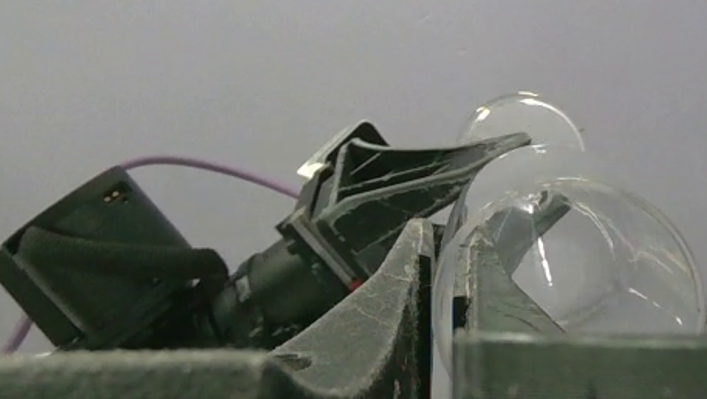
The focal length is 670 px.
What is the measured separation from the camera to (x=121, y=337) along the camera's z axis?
295 mm

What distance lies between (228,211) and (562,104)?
36.0cm

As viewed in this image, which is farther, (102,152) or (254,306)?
(102,152)

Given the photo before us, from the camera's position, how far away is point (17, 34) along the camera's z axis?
0.603 meters

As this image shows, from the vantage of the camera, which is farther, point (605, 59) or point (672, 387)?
point (605, 59)

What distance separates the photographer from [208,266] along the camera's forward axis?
12.54 inches

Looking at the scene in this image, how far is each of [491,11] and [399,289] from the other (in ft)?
1.972

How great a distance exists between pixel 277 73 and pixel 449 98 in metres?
0.170

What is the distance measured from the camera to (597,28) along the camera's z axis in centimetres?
67.6

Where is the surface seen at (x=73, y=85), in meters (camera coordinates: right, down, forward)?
(-0.234, -0.099, 0.622)

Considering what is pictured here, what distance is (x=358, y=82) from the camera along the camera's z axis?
656mm

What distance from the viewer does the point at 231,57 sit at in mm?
632

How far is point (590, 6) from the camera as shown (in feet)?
2.190

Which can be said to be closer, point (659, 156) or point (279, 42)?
point (279, 42)

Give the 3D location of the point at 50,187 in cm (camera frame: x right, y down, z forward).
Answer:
(-26.1, -1.2, 64.8)

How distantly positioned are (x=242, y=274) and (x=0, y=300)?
0.448 metres

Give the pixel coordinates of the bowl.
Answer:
(618, 257)

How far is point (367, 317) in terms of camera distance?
0.093 m
